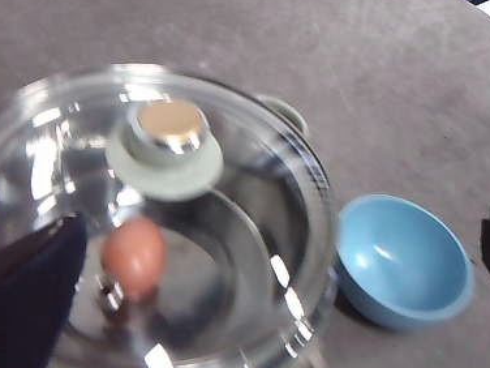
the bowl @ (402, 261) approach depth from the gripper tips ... 33.7 cm
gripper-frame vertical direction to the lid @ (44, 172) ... down
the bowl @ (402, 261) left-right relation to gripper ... right
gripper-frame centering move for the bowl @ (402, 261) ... 10.4 cm right, 24.5 cm down
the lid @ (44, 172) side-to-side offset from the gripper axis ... 17.0 cm left
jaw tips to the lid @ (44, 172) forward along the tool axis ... 26.0 cm
